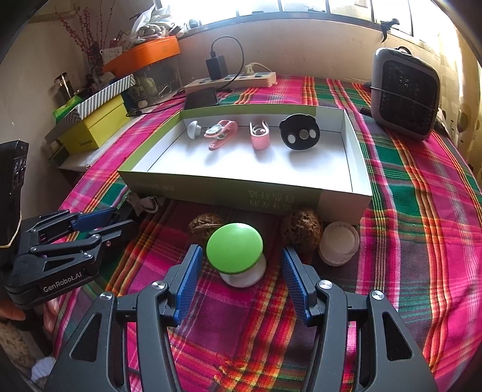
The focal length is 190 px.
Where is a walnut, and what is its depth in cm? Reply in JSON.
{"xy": [302, 231], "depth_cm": 10.8}
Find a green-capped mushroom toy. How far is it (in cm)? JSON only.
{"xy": [234, 248], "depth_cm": 10.4}
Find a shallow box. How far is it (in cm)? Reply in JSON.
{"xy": [346, 199], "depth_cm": 10.8}
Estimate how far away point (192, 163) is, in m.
0.212
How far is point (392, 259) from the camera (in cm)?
10.1
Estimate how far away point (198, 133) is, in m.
0.242
